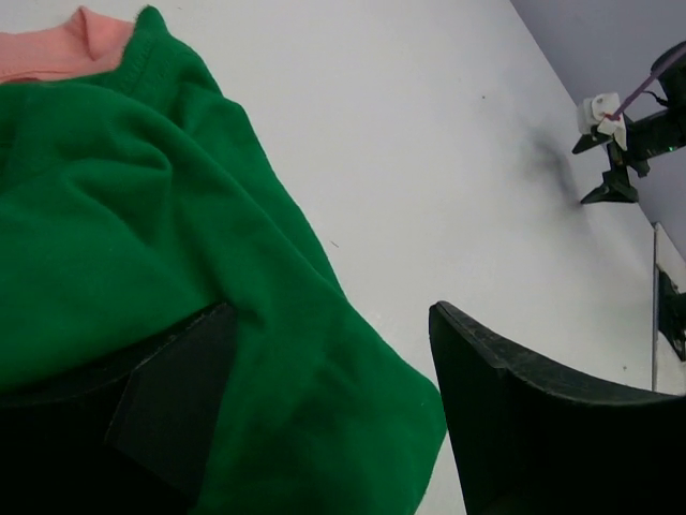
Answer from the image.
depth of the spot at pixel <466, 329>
around 112 millimeters

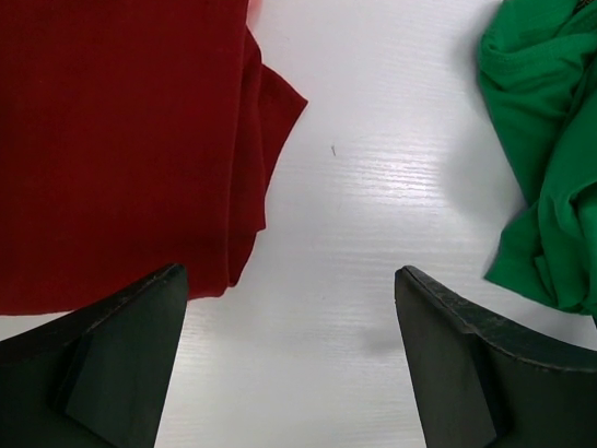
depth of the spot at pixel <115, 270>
around 199 millimeters

